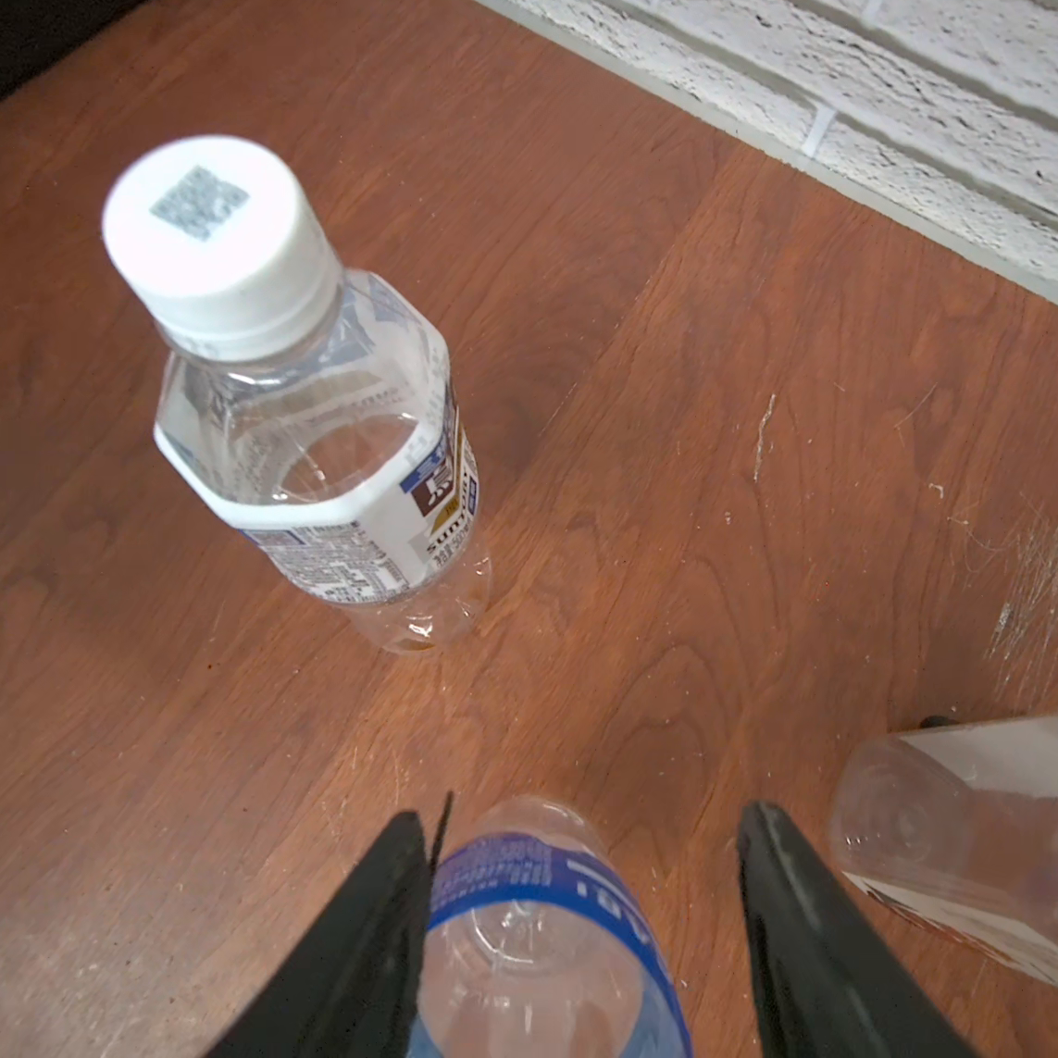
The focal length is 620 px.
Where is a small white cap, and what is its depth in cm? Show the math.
Location: (217, 245)
Edge pixels: (140, 297), (305, 198)
Span in pixels = √((305 − 140)² + (297 − 198)²) = 192 px
Actual span ≈ 2.7 cm
Distance = focal length × actual span ÷ span in pixels = 620 × 2.7 ÷ 192 = 8.7 cm
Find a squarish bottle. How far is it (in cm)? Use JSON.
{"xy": [310, 423], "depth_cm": 11.5}
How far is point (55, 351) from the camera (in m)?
0.317
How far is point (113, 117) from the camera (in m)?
0.375
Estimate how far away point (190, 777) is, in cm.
25.4
